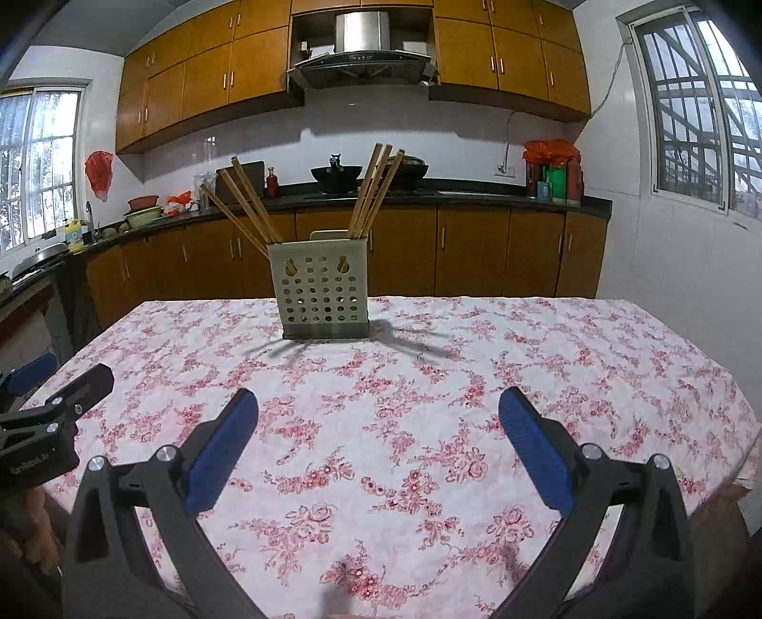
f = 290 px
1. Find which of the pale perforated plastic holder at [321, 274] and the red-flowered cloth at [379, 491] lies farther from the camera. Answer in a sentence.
Between the pale perforated plastic holder at [321, 274] and the red-flowered cloth at [379, 491], the greater distance from the camera belongs to the pale perforated plastic holder.
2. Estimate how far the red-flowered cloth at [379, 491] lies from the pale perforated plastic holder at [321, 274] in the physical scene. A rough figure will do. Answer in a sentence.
The real-world distance between the pale perforated plastic holder at [321, 274] and the red-flowered cloth at [379, 491] is approximately 0.27 m.
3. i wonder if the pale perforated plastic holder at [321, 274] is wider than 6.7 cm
yep
